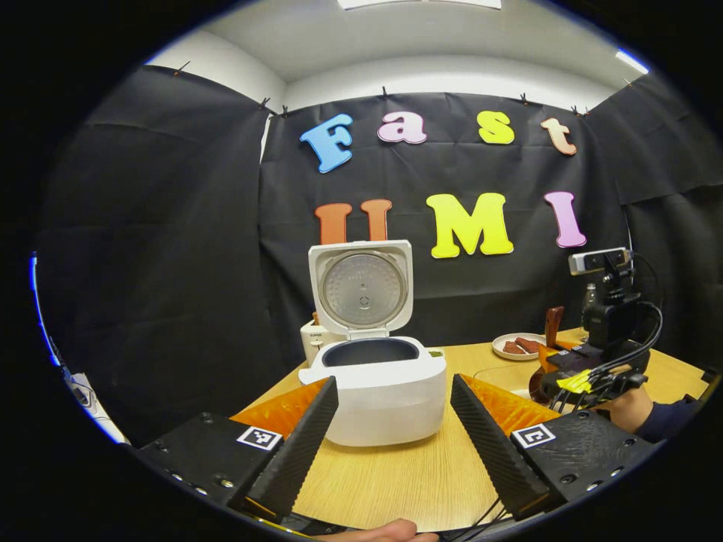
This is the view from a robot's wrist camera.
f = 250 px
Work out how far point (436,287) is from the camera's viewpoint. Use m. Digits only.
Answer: 0.909
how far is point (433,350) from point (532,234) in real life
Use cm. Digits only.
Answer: 68.9
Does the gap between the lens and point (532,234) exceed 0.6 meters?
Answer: Yes.
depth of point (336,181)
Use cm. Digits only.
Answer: 100.1
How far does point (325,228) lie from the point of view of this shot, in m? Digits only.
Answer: 1.002
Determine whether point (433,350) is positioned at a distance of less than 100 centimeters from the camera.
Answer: Yes.
